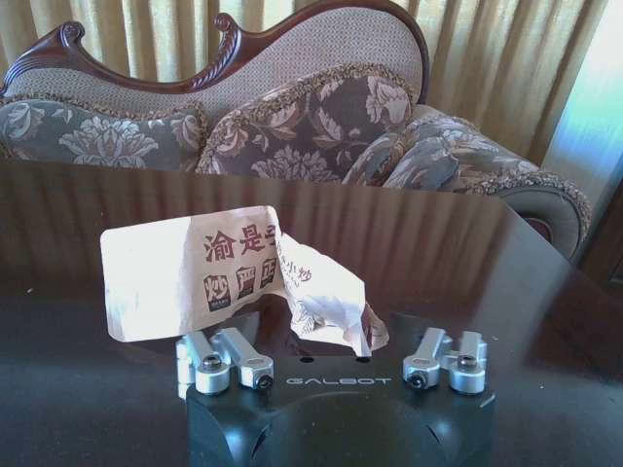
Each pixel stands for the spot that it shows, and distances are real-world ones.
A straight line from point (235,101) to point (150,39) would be 0.82 m long.
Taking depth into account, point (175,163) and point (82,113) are 0.36 m apart.
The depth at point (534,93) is 2.10 m.
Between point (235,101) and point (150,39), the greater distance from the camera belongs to point (150,39).
